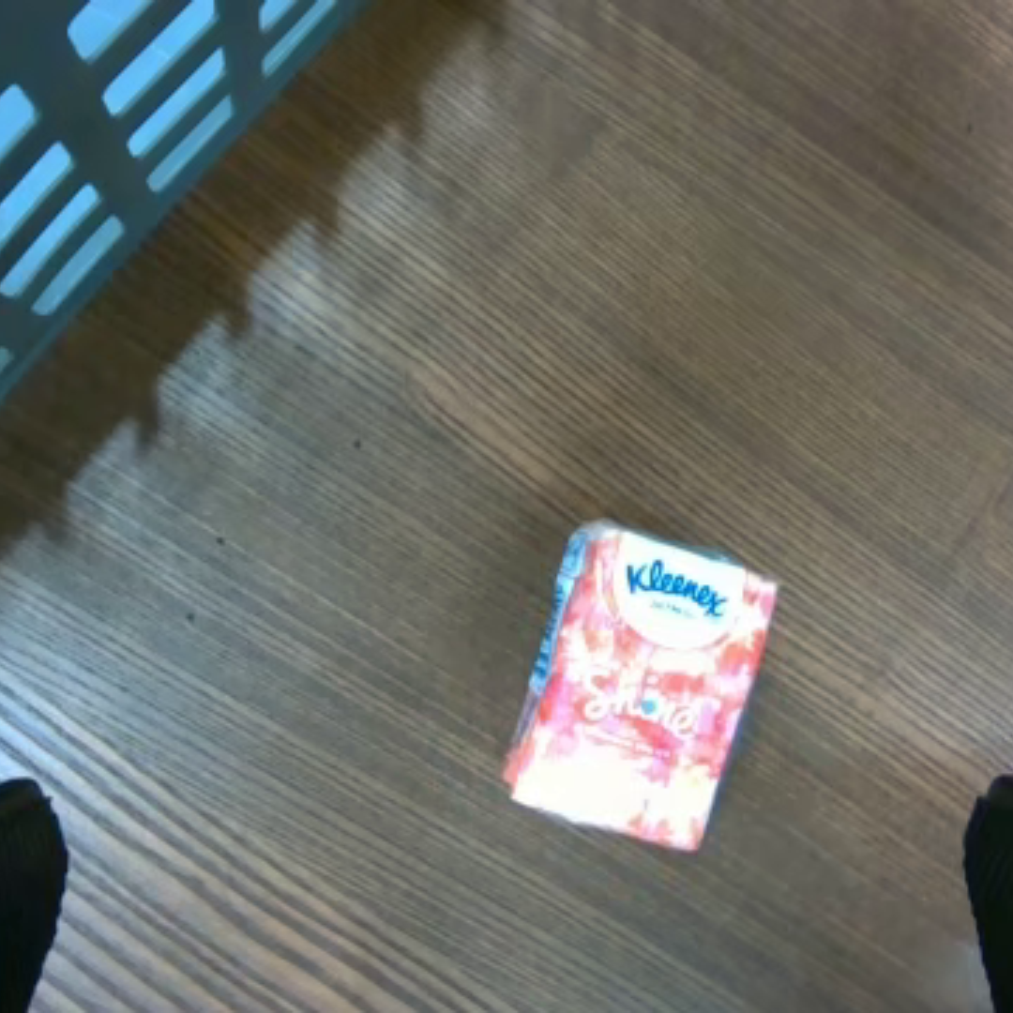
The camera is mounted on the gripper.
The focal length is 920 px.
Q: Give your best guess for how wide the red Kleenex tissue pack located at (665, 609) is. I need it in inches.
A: around 2.1 inches
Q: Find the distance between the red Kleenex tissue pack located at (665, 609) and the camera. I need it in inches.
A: around 9.3 inches
